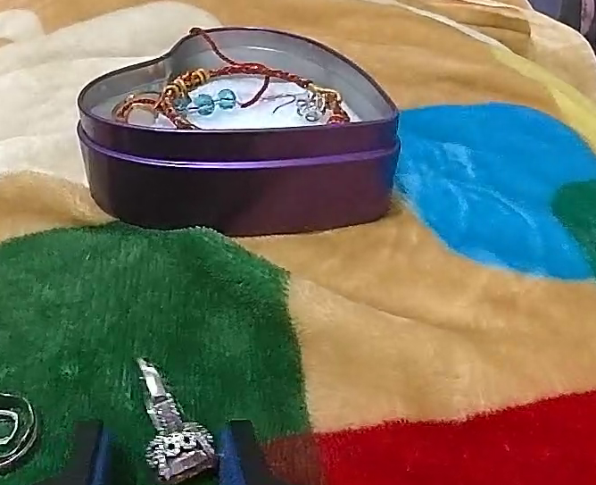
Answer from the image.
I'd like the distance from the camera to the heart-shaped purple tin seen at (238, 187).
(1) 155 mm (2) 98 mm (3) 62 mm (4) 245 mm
1
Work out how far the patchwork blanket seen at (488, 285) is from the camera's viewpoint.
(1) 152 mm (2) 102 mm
1
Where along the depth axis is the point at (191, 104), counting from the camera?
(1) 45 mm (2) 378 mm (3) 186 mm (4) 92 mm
3
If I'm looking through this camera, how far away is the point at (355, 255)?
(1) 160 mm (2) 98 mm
1
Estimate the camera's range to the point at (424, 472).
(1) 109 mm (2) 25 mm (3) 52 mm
1
